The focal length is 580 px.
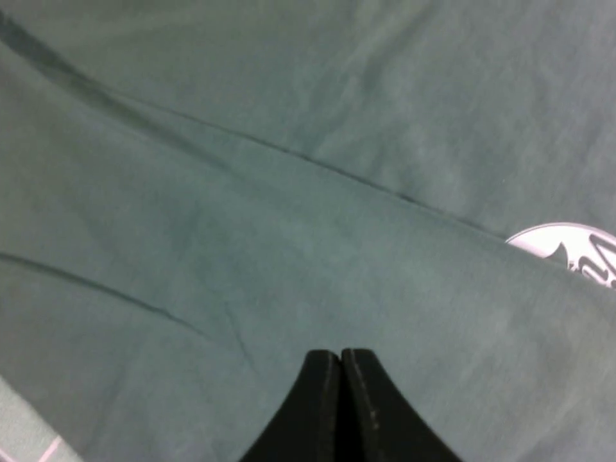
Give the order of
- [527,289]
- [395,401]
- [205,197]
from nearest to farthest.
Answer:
[395,401]
[527,289]
[205,197]

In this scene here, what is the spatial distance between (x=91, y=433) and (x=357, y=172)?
16.9 cm

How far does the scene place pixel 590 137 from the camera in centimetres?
26.1

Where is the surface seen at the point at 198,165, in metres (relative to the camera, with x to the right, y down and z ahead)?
(-0.051, -0.030, 0.274)

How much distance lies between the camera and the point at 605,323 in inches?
9.83

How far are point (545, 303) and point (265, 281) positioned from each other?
12.3cm

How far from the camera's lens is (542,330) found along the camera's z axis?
9.81 inches

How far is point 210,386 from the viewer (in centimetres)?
26.2

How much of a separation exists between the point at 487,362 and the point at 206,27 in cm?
20.1

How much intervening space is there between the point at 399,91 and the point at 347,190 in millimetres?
52

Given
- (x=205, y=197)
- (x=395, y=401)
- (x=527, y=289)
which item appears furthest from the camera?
(x=205, y=197)

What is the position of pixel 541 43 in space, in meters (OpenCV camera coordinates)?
(0.107, -0.086, 0.267)

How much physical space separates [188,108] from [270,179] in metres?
0.05

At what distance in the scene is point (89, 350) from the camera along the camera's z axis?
27.0 cm

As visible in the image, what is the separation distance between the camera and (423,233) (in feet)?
0.85

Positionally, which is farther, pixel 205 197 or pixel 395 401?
pixel 205 197

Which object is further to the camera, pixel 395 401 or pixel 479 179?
pixel 479 179

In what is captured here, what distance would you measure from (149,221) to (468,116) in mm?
155

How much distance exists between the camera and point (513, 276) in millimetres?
252

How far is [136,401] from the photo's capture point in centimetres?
26.5

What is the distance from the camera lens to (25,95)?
0.29 metres

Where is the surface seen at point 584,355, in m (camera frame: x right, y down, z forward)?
(0.119, 0.053, 0.248)
